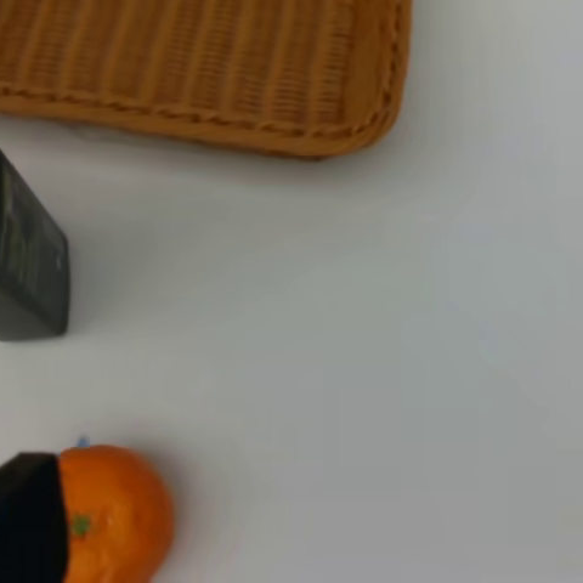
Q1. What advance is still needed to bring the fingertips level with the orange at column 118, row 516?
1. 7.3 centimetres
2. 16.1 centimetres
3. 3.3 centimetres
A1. 2.

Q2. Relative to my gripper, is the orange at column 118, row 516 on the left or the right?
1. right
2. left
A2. 2.

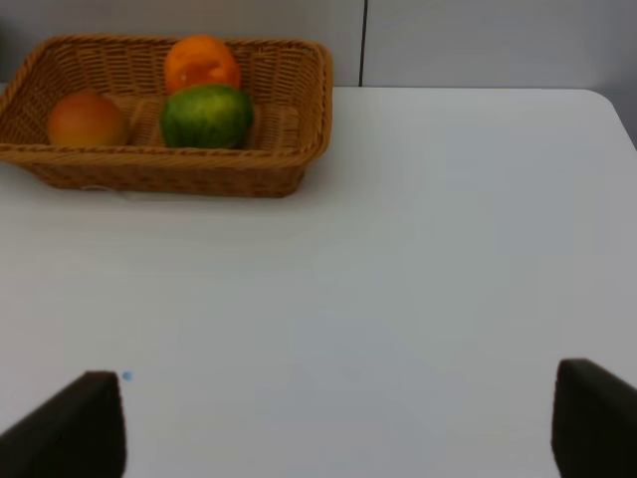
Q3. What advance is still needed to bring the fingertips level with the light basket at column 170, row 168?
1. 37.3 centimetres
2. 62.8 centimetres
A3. 1.

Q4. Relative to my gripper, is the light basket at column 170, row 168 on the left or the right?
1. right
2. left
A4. 2.

